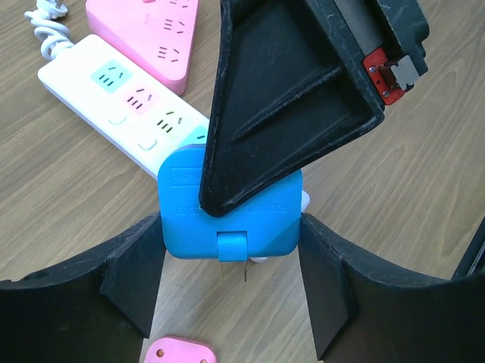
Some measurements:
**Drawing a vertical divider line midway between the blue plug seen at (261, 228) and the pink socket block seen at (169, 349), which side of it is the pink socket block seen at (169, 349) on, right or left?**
left

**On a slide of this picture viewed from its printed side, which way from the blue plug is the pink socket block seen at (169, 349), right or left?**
left

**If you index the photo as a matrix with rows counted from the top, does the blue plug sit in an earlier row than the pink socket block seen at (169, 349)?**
yes

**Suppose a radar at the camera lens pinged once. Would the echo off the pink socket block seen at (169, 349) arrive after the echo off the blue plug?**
yes

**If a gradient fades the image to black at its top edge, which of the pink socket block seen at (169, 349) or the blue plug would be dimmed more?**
the blue plug

